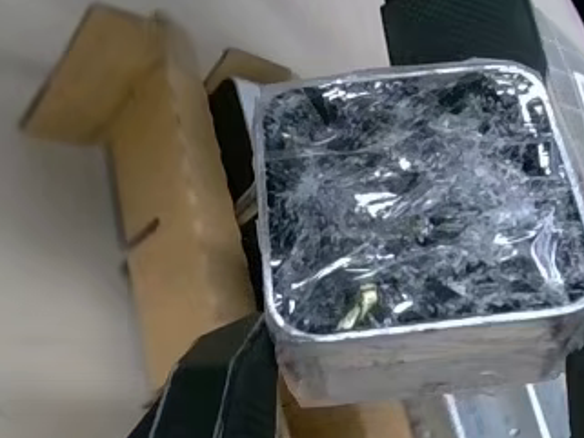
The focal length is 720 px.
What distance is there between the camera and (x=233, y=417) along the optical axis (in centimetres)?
7.4

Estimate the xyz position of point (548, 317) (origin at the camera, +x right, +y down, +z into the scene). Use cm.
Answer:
(3.0, 1.1, 8.2)

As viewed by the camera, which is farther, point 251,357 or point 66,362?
point 66,362

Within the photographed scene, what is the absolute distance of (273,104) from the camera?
0.348 ft

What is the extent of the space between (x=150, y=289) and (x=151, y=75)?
0.06 m

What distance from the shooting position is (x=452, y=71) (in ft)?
0.35

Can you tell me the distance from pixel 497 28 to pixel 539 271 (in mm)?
68

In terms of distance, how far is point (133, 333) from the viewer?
20.7cm

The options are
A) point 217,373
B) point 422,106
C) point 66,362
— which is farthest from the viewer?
point 66,362

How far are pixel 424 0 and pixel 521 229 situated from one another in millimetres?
75

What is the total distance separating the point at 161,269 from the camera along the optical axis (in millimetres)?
200

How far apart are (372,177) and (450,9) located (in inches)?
2.44

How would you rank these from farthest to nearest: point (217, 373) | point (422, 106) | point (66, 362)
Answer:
point (66, 362) → point (422, 106) → point (217, 373)

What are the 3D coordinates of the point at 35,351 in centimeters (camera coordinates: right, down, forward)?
(-6.5, 3.4, 18.5)

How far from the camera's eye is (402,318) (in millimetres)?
85

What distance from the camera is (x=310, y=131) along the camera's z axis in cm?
10.3

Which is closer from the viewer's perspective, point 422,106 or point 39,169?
point 422,106

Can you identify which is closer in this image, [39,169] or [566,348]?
[566,348]

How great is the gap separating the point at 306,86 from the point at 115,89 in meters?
0.12

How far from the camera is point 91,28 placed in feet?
0.65

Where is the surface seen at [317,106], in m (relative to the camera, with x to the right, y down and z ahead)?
(0.004, -0.016, 0.105)

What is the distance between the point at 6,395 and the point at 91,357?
2.6 centimetres

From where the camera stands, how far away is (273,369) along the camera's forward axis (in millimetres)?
95
